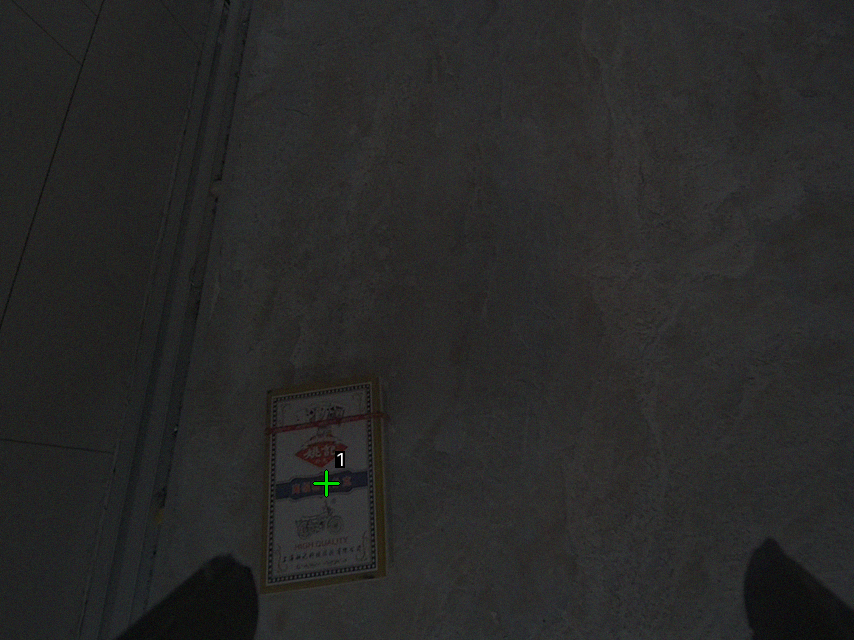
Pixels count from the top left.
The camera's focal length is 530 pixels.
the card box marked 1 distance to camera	25 centimetres
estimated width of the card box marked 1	6 centimetres
